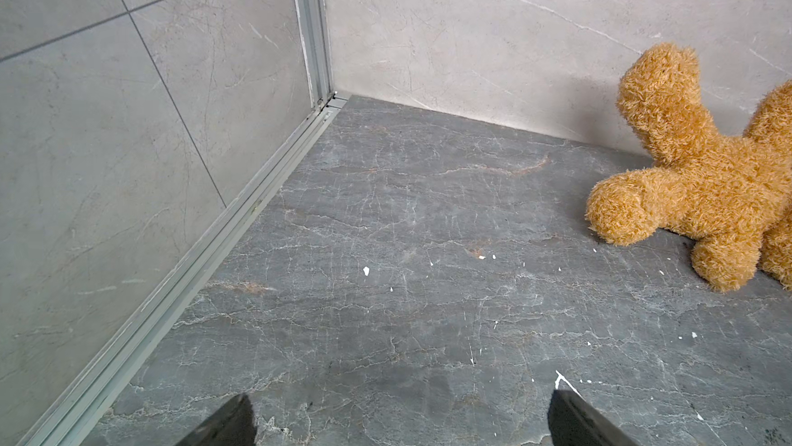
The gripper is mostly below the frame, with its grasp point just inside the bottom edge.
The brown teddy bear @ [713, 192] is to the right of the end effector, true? yes
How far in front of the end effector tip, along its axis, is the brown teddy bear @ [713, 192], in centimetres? 25.1 cm
